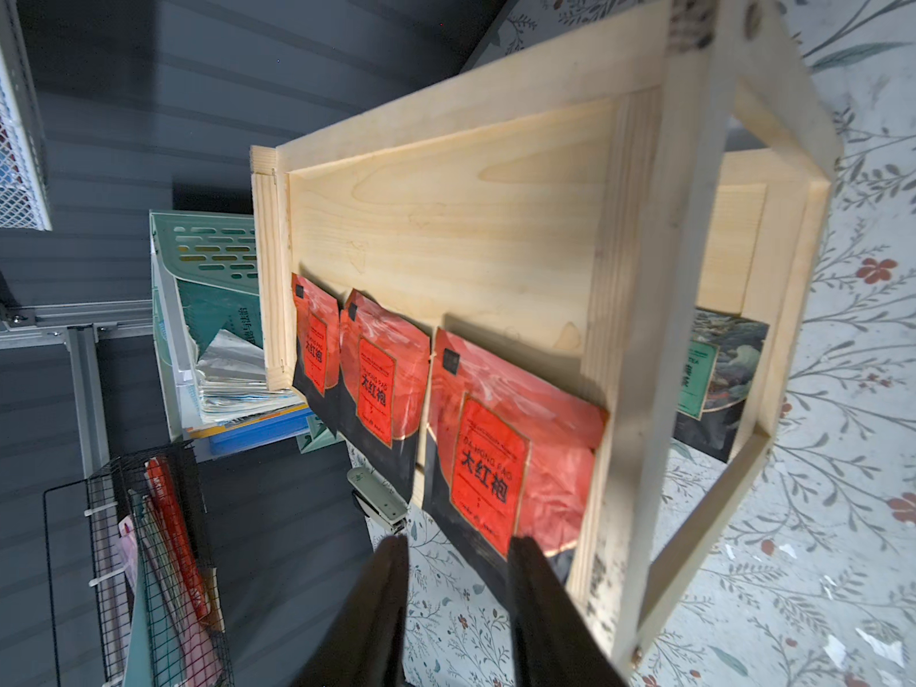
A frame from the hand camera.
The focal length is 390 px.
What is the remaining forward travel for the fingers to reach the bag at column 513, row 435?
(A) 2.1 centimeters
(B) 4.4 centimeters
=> (B)
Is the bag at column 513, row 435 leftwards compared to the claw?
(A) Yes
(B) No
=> (B)
